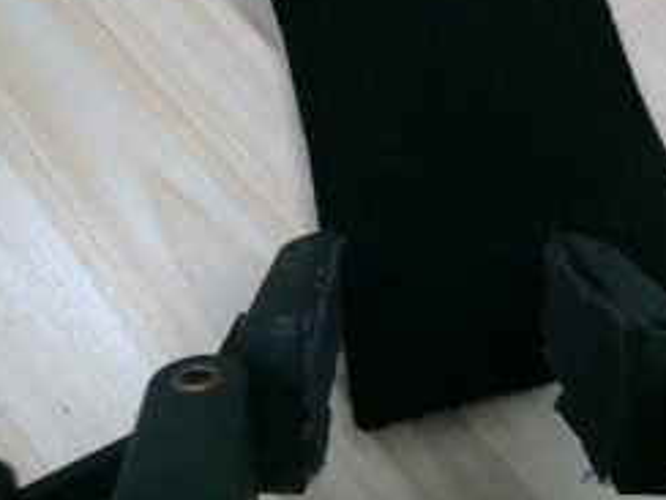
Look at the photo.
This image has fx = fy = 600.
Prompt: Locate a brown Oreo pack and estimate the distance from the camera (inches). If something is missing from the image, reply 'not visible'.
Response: not visible

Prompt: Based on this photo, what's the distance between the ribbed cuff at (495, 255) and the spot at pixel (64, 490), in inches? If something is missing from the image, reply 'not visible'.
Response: about 2.9 in

